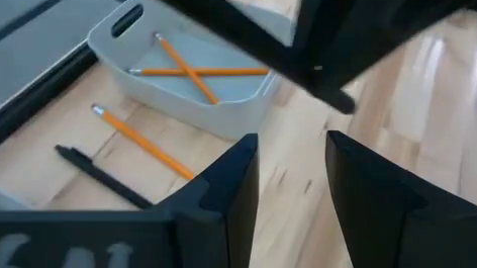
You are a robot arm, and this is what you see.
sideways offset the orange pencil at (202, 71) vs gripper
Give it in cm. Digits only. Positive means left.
+8.4
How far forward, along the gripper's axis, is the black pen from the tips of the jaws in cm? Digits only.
19.3
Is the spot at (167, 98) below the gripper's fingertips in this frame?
no
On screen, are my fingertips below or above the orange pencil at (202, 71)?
below
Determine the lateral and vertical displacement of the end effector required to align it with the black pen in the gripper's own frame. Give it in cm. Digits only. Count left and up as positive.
(+20.4, -12.2)
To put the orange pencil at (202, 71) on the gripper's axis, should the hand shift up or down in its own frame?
down
